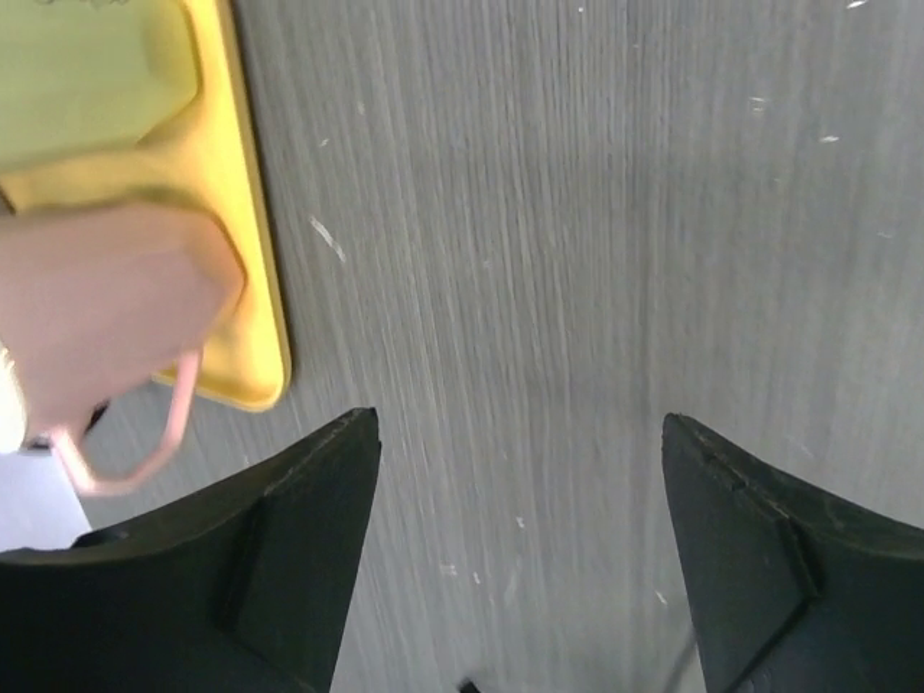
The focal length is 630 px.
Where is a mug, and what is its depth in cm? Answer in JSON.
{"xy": [77, 296], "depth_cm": 23.2}
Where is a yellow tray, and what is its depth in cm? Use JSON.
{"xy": [195, 158], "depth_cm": 29.0}
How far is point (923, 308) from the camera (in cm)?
18.8
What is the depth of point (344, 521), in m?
0.122
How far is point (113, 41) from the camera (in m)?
0.224
